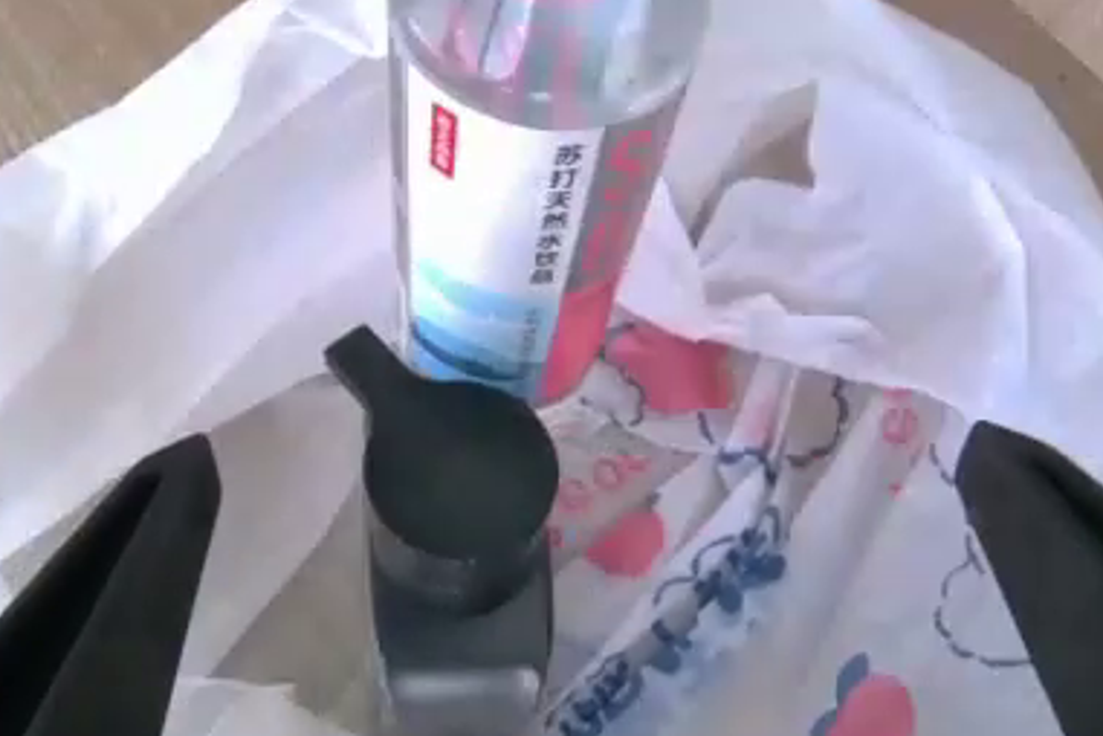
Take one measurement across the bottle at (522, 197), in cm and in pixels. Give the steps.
Physical size ≈ 5.0 cm
Edge pixels: (398, 197), (649, 197)
Size in the image = 649 - 398 = 251 px
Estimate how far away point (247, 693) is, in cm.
25.1
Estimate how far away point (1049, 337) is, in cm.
21.3
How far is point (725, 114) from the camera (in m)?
0.260
